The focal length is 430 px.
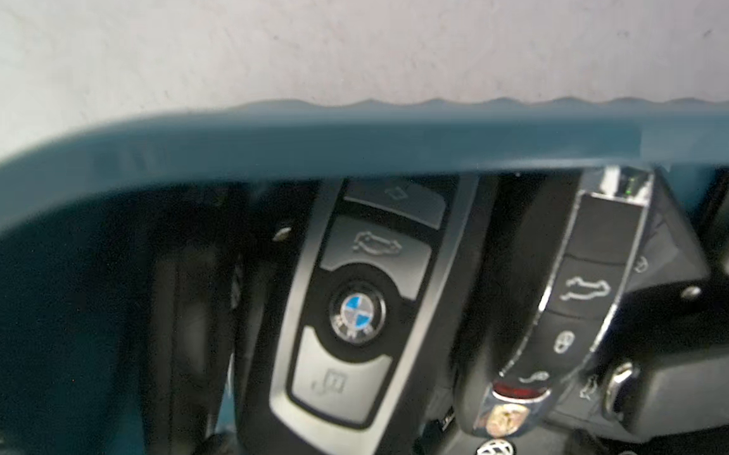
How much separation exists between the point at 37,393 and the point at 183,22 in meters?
0.071

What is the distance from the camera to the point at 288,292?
8.1 cm

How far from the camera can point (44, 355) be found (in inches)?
2.95

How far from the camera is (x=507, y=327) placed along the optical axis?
9.0 cm

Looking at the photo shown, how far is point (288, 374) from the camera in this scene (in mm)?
80

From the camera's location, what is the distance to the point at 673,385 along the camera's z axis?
0.107 metres

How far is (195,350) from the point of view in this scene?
0.284ft

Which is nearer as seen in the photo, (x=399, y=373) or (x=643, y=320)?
(x=399, y=373)

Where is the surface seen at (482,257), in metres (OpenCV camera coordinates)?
(0.026, 0.006, 0.092)

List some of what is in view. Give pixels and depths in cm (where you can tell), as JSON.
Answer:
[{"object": "storage box", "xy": [354, 142]}, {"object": "black-and-silver BMW fob", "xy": [354, 327], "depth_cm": 8.0}]

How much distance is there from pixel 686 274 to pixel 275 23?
0.382 feet

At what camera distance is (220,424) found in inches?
4.00

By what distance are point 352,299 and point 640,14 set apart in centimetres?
9.2

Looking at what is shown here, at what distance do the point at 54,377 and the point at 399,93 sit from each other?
8.6cm

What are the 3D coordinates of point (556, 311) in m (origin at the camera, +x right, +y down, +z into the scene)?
(0.039, 0.016, 0.085)

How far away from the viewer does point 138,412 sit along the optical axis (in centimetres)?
10.2

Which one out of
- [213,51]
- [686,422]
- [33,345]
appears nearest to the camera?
[33,345]

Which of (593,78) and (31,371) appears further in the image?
(593,78)
